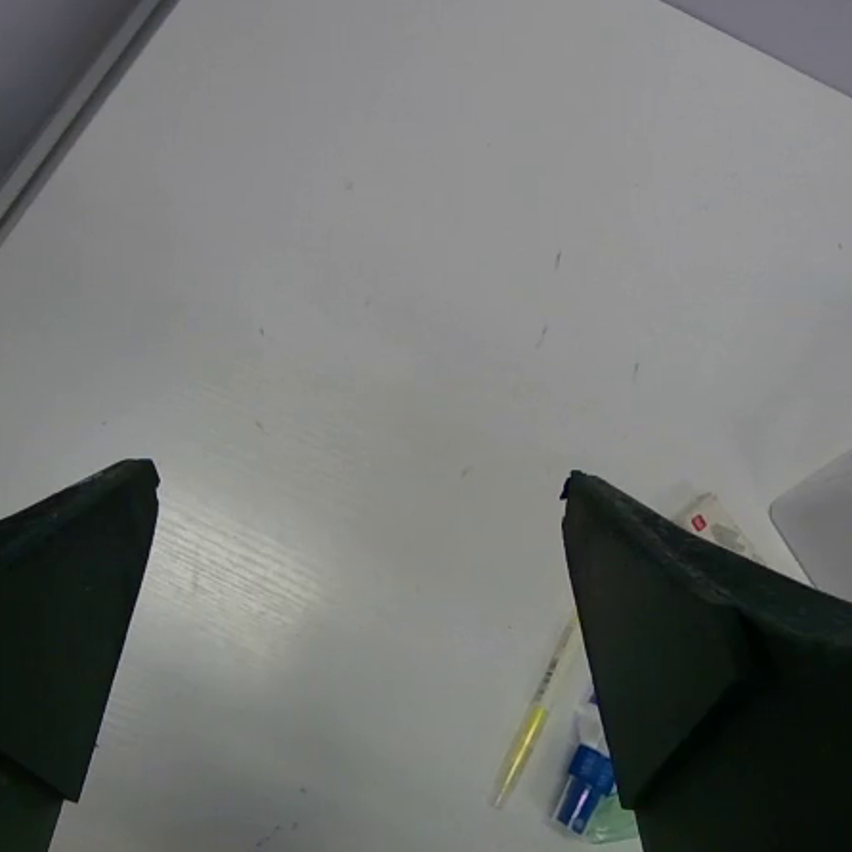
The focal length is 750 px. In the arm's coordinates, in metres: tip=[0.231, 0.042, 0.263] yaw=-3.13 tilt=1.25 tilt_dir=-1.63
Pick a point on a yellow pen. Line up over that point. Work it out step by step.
Yellow pen: pixel (535, 713)
Where the gripper would land: (268, 602)
Error right in the image ≈ 0.141 m
Error up in the image ≈ -0.052 m
Image right, in the arm's axes = (cos(yaw), sin(yaw)) = (cos(-3.13), sin(-3.13)) = (-1.000, -0.012)
Image up, in the arm's axes = (-sin(yaw), cos(yaw)) = (0.012, -1.000)
Move = error right × image right + error up × image up = 0.141 × (-1.000, -0.012) + (-0.052) × (0.012, -1.000) = (-0.142, 0.050) m
Goal = tip + move = (0.231, 0.042) + (-0.142, 0.050) = (0.089, 0.092) m
Length of the move = √((-0.142)² + 0.050²) = 0.151 m
Lined up already (within 0.02 m)? 0.151 ≥ 0.02, so no
